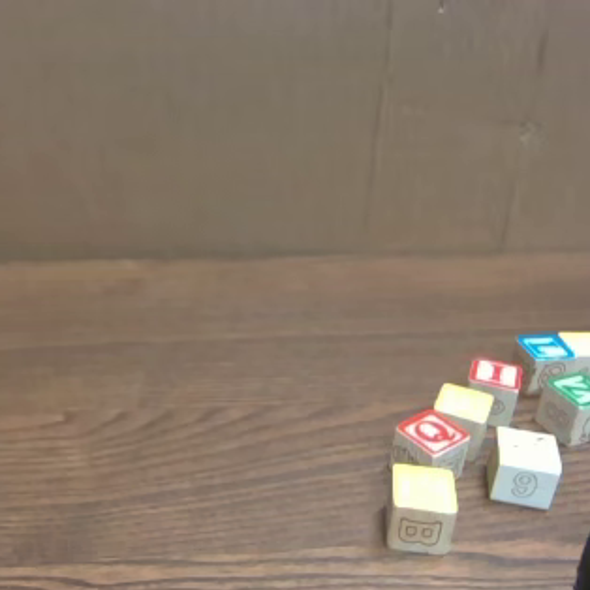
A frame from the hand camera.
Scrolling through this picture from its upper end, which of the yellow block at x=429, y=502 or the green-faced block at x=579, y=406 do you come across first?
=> The green-faced block
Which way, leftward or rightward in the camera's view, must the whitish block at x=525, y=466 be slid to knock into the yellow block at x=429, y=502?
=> Leftward
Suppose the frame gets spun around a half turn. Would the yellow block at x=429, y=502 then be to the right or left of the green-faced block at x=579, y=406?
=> Right
